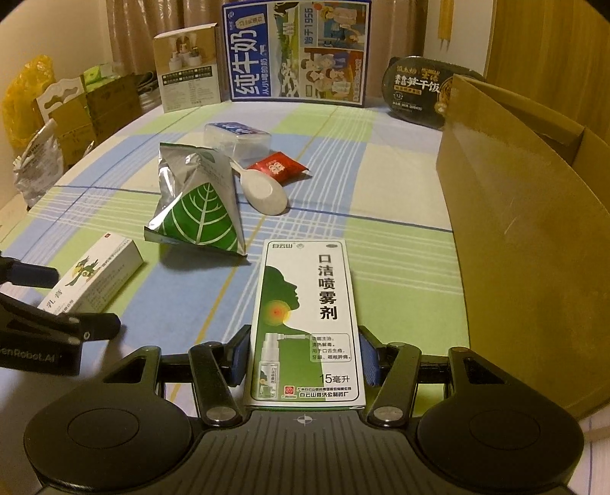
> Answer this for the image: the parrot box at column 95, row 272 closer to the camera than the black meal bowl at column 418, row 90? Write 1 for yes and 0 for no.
1
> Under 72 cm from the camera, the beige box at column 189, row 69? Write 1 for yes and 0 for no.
1
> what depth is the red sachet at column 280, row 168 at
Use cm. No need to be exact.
28 cm
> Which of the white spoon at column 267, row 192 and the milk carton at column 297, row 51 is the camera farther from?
The milk carton
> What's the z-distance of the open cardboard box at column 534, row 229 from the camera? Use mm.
100 mm
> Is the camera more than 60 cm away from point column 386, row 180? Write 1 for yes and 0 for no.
0
